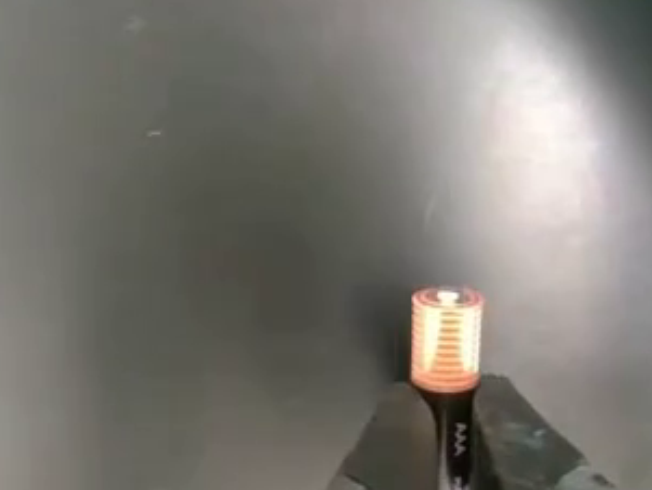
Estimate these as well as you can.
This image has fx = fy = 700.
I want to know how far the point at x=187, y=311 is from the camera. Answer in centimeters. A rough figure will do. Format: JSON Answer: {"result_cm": 13}
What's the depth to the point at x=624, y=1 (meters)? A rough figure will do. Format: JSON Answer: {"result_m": 0.12}
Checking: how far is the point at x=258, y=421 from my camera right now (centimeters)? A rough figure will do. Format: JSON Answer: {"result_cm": 13}
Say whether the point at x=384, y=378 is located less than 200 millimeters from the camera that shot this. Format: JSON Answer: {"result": true}
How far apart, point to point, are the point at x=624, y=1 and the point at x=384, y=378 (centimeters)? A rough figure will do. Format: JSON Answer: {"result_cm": 8}
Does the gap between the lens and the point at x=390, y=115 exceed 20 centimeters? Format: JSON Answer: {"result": false}
